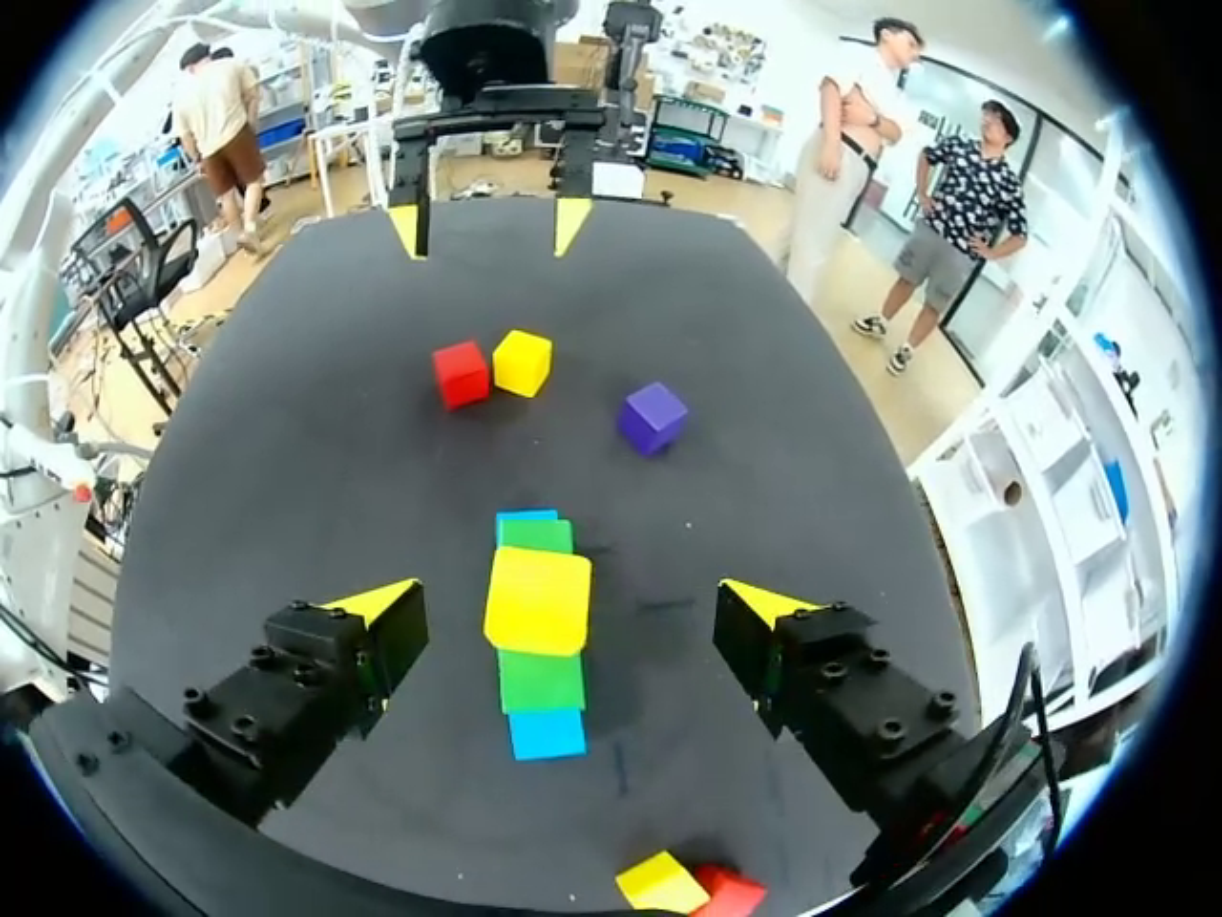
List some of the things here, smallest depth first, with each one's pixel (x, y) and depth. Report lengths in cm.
yellow cube: [768, 606]; 8.4 cm
green block: [529, 682]; 12.5 cm
blue block: [545, 734]; 13.7 cm
green block: [548, 535]; 15.8 cm
purple cube: [652, 417]; 24.3 cm
red cube: [461, 369]; 25.2 cm
yellow cube: [522, 363]; 26.1 cm

